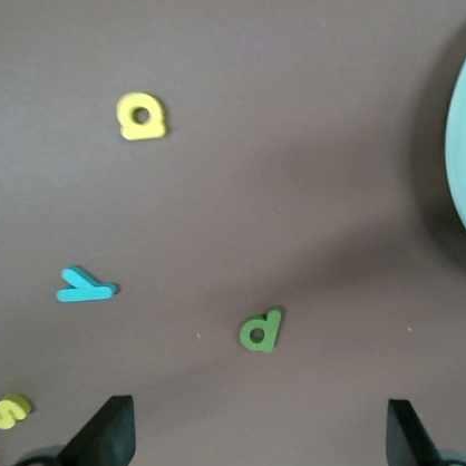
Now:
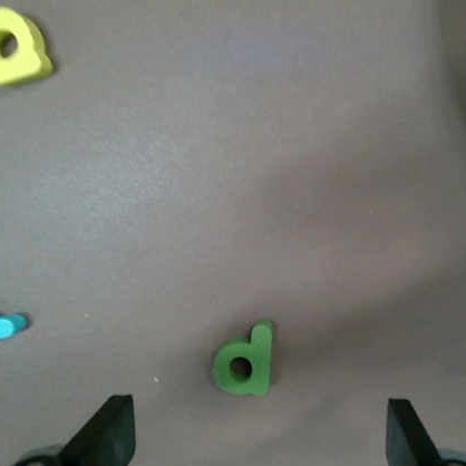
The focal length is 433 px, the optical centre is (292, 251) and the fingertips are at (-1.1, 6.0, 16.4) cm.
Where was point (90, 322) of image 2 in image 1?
[161, 295]
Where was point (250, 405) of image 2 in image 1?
[260, 357]
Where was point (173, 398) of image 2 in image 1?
[209, 349]
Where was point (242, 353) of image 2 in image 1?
[260, 326]
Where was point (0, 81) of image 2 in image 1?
[135, 138]
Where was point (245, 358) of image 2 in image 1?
[261, 329]
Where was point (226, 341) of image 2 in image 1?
[251, 316]
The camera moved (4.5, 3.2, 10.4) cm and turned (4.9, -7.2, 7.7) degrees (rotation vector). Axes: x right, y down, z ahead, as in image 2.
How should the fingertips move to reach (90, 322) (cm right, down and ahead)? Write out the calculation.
Match in image 1: (161, 295)
Lens distortion: small
Corrected for the turn = (161, 295) rotated by (-4.9, 7.2, -7.7) degrees = (226, 344)
Shift in x = 226 − 90 = 136 px
Pixels from centre = 226 − 292 = -66 px
Depth = (focal length × move right − pixels from centre × move ahead) ÷ shift = (433 × 4.5 − (-66) × 10.4) ÷ 136 = (1948.5 − (-686.4)) ÷ 136 = 2634.9 ÷ 136 = 19.4 cm
Right of the camera = (x − centre x) × depth ÷ focal length = (90 − 292) × 19.4 ÷ 433 = -9.1 cm
Down from the camera = (y − centre y) × depth ÷ focal length = (322 − 251) × 19.4 ÷ 433 = 3.2 cm
From the fingertips = (right, down, depth) − fingertips = (-9.1, 3.2, 19.4) − (-1.1, 6.0, 16.4) = (-8.0, -2.8, 3.0) cm
Is that point where the fingertips would close? no
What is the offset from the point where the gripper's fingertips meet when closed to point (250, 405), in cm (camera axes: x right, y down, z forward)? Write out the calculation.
Match in image 1: (260, 357)
Lens distortion: small
Corrected for the turn = (260, 357) rotated by (-4.9, 7.2, -7.7) degrees = (332, 397)
Shift in x = 332 − 250 = 82 px
Pixels from centre = 332 − 292 = 40 px
Depth = (focal length × move right − pixels from centre × move ahead) ÷ shift = (433 × 4.5 − 40 × 10.4) ÷ 82 = (1948.5 − 416) ÷ 82 = 1532.5 ÷ 82 = 18.7 cm
Right of the camera = (x − centre x) × depth ÷ focal length = (250 − 292) × 18.7 ÷ 433 = -1.8 cm
Down from the camera = (y − centre y) × depth ÷ focal length = (405 − 251) × 18.7 ÷ 433 = 6.7 cm
From the fingertips = (right, down, depth) − fingertips = (-1.8, 6.7, 18.7) − (-1.1, 6.0, 16.4) = (-0.7, 0.7, 2.3) cm
Is that point where the fingertips would close? no
